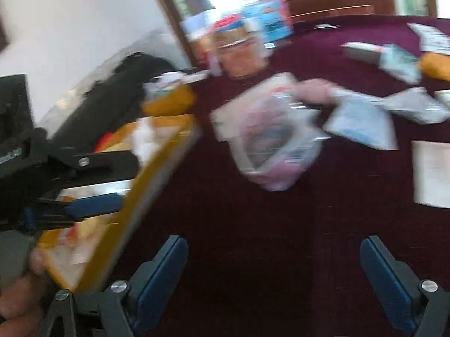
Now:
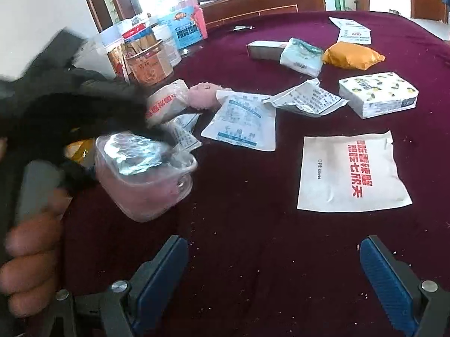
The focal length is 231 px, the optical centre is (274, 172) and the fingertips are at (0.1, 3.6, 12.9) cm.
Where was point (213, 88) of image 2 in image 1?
[325, 86]
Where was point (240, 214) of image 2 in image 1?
[372, 204]
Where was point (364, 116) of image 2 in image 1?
out of view
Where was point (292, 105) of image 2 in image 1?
[406, 111]
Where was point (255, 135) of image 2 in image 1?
[375, 135]
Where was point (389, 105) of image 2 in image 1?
out of view
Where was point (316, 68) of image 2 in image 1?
[416, 77]
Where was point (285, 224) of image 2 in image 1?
[410, 214]
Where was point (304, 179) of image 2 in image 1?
[420, 177]
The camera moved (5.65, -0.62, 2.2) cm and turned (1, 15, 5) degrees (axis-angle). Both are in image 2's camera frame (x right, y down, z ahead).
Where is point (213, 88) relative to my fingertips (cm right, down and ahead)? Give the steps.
Same point in image 1: (325, 86)
Lens distortion: too large to triangulate
Estimated depth ≈ 25.4 cm
Right of the camera ≈ -7.2 cm
Down from the camera ≈ -10.0 cm
From the fingertips = (right, down, depth) − fingertips = (-7.2, -10.0, 25.4) − (0.1, 3.6, 12.9) = (-7.3, -13.6, 12.5) cm
If I closed now, would that point be between the fingertips? no
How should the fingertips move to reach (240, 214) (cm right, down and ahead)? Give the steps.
Same point in image 1: (372, 204)
Lens distortion: too large to triangulate
Estimated depth ≈ 16.3 cm
Right of the camera = (x − centre x) × depth ÷ focal length = (240 − 274) × 16.3 ÷ 231 = -2.4 cm
Down from the camera = (y − centre y) × depth ÷ focal length = (214 − 172) × 16.3 ÷ 231 = 3.0 cm
From the fingertips = (right, down, depth) − fingertips = (-2.4, 3.0, 16.3) − (0.1, 3.6, 12.9) = (-2.5, -0.6, 3.4) cm
If I closed now, would that point be between the fingertips? no
